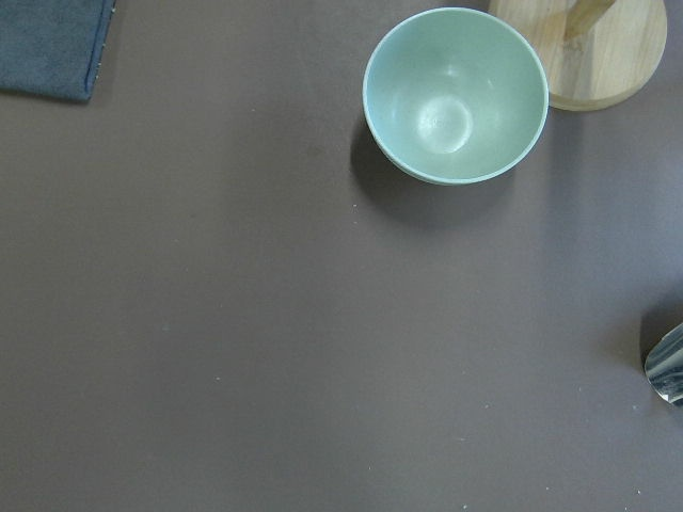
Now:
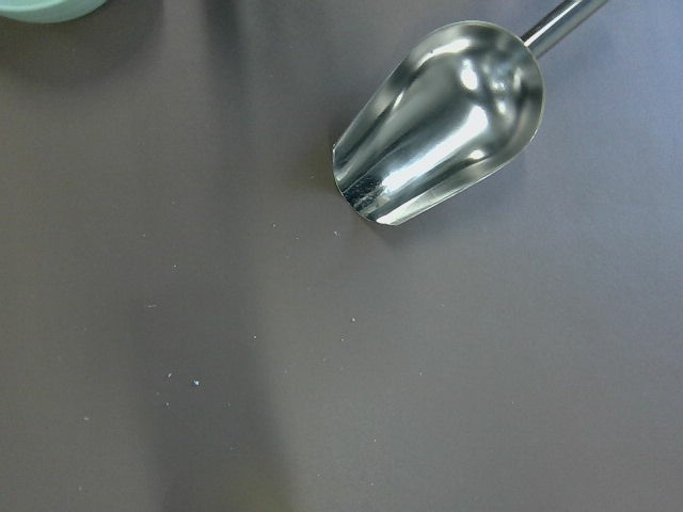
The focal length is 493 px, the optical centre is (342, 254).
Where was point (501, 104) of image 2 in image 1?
out of view
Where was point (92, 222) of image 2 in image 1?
[422, 352]
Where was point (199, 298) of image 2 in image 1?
[504, 441]
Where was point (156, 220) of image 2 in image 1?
[478, 362]
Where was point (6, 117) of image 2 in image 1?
[366, 247]
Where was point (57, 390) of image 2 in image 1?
[364, 499]
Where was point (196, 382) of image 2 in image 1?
out of view
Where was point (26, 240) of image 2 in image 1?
[363, 356]
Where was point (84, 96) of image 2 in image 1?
[435, 242]
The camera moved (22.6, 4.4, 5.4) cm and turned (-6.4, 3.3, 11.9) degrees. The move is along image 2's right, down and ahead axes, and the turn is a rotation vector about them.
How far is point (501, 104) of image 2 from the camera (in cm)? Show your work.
Same point in image 1: out of view, so can't triangulate
Estimated depth: about 32.9 cm
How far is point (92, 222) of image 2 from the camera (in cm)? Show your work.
Same point in image 1: (422, 352)
Lens distortion: small
Corrected for the turn = (422, 352) rotated by (6.4, -3.3, -11.9) degrees = (405, 280)
Parallax in x = 405 - 92 = 313 px
Pixels from centre = 405 - 342 = 63 px
Depth = (focal length * move right - pixels from centre * move ahead) / parallax = (493 * 22.6 - 63 * 5.4) / 313 = (11141.8 - 340.2) / 313 = 10801.6 / 313 = 34.5 cm
